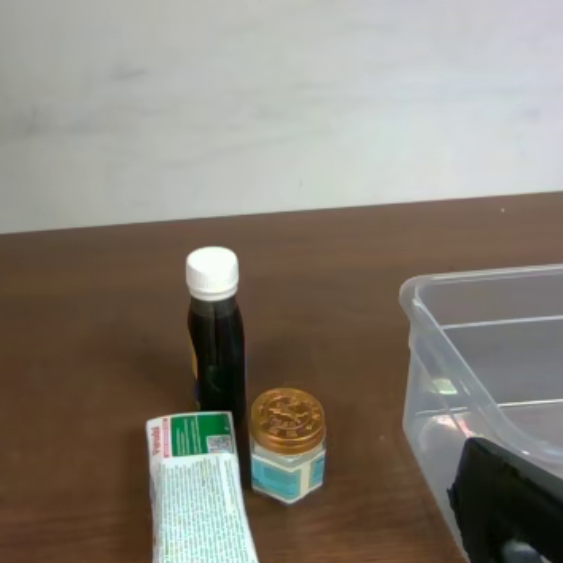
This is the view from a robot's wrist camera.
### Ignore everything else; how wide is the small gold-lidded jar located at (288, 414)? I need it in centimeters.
About 3.8cm.

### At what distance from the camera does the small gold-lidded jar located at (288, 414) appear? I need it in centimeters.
It's about 27.1cm away.

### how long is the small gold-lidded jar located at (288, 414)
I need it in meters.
About 0.060m.

